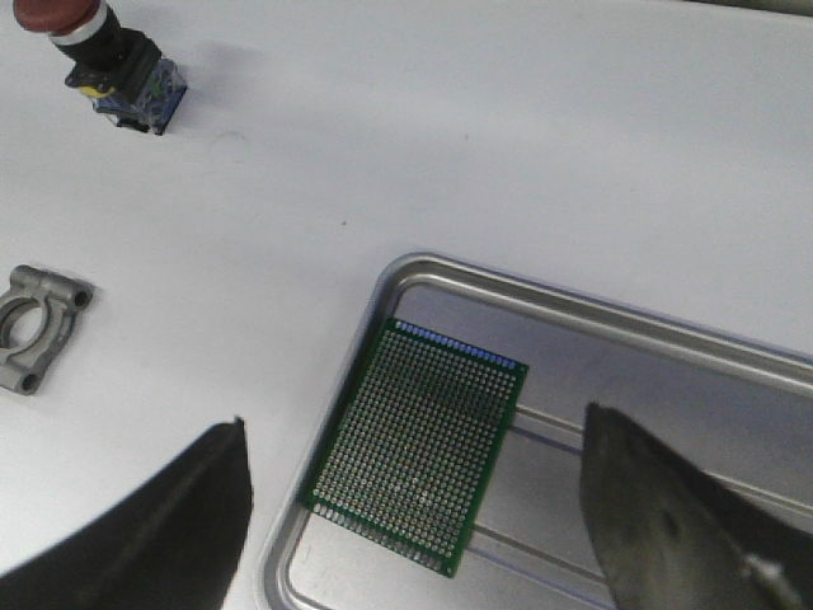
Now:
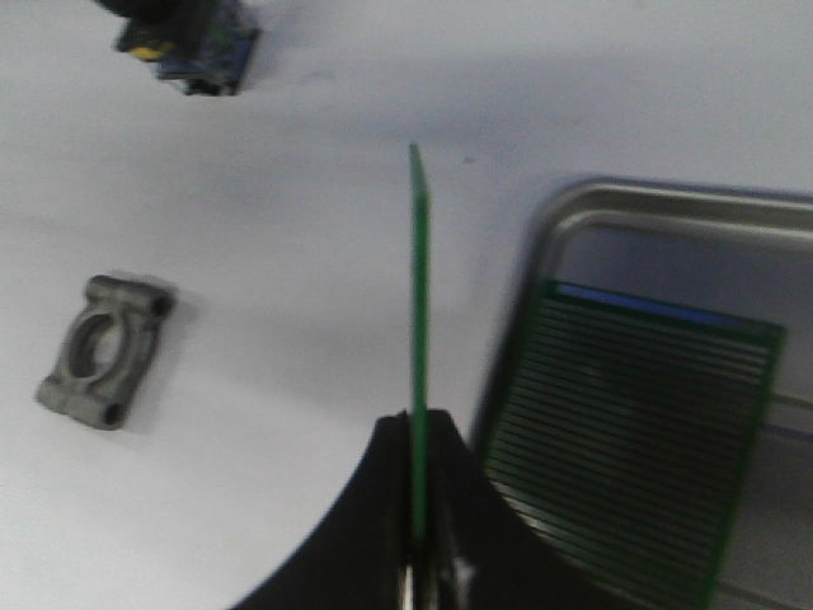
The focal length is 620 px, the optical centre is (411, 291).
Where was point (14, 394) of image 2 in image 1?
out of view
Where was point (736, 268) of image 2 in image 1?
[503, 324]
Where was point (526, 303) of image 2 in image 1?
[373, 331]
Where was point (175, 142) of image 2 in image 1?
[103, 164]
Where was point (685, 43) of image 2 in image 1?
[496, 170]
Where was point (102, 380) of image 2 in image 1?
[21, 353]
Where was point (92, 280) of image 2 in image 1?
[18, 268]
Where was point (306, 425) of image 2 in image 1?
[199, 405]
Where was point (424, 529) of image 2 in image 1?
on the gripper
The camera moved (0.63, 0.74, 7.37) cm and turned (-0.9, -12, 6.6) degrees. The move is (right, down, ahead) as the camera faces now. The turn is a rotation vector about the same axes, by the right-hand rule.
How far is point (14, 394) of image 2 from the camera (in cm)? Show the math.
Same point in image 1: out of view, so can't triangulate
Depth by eye ~ 25.2 cm
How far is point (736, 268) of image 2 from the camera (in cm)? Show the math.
Same point in image 1: (503, 324)
Lens distortion: small
Without the rotation = (503, 324) rotated by (0.9, 12, -6.6) degrees = (645, 297)
Parallax in x = 645 - 736 = -91 px
Pixels from centre = 645 - 411 = 234 px
Depth = (focal length * move right - pixels from centre * move ahead) / parallax = (620 * 0.63 - 234 * 7.37) / (-91) = (390.6 - 1724.58) / (-91) = -1333.98 / (-91) = 14.7 cm
